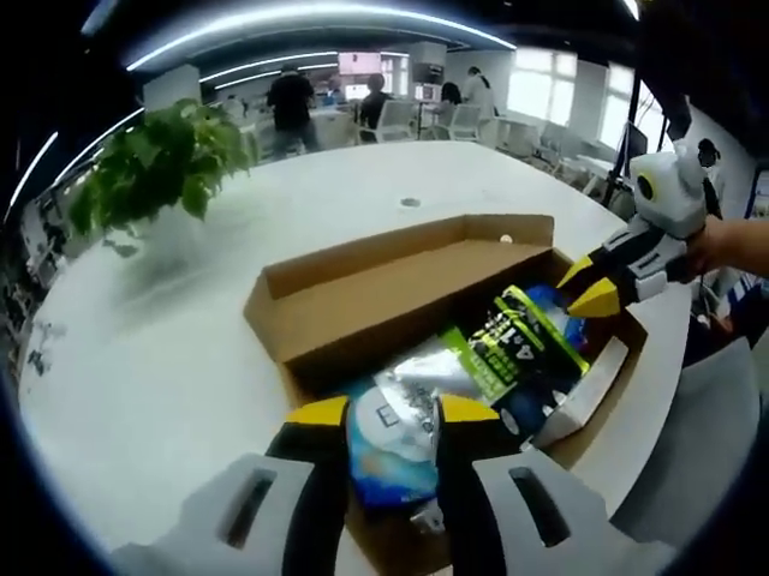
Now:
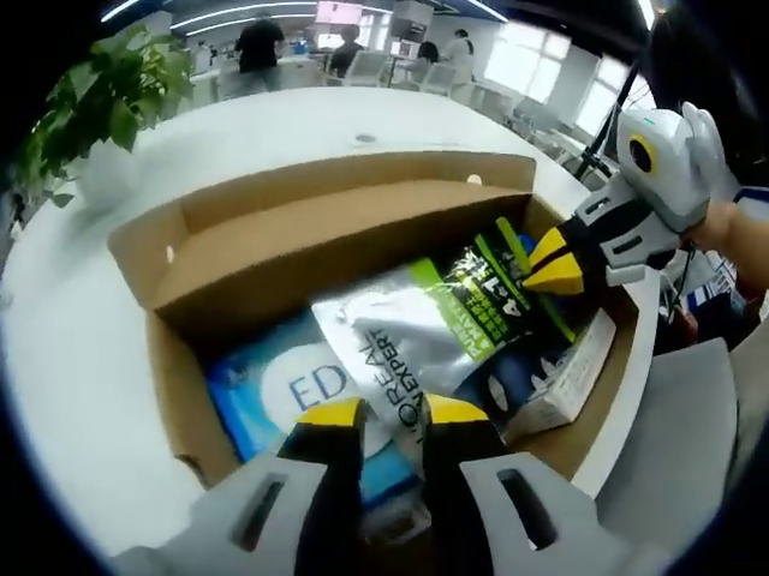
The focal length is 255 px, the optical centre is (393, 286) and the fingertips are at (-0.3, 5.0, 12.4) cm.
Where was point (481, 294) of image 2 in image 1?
[497, 347]
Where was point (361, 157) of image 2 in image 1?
[410, 229]
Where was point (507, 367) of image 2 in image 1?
[518, 402]
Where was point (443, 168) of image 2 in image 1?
[480, 230]
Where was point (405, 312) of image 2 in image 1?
[437, 368]
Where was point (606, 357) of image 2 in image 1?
[616, 375]
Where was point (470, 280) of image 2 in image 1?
[489, 336]
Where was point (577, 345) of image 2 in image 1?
[587, 372]
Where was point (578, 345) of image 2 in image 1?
[588, 372]
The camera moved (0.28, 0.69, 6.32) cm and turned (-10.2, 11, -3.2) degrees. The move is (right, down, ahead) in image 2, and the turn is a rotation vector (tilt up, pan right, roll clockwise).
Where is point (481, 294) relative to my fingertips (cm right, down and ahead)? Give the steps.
In image 1: (497, 347)
Lens distortion: too large to triangulate
Depth ≈ 15.8 cm
Right of the camera ≈ 5.7 cm
Down from the camera ≈ 0.5 cm
Offset = (right, down, depth) - fingertips = (5.7, 0.5, 15.8) - (-0.3, 5.0, 12.4) = (6.0, -4.5, 3.4) cm
Between the fingers? no
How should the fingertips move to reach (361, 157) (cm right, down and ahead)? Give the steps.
In image 1: (410, 229)
Lens distortion: too large to triangulate
Depth ≈ 25.4 cm
Right of the camera ≈ -3.6 cm
Down from the camera ≈ -14.2 cm
Offset = (right, down, depth) - fingertips = (-3.6, -14.2, 25.4) - (-0.3, 5.0, 12.4) = (-3.3, -19.2, 13.0) cm
Between the fingers? no
